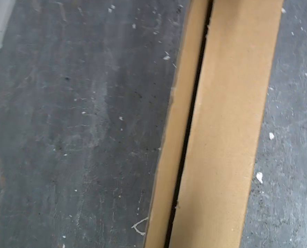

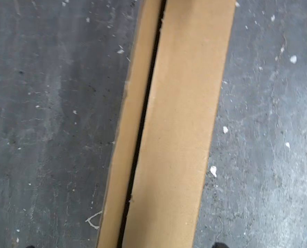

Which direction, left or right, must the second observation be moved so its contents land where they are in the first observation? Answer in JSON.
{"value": "right"}
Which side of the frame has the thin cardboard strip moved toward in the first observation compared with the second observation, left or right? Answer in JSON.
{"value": "right"}
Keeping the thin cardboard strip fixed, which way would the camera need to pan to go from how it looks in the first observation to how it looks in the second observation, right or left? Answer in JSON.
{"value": "right"}
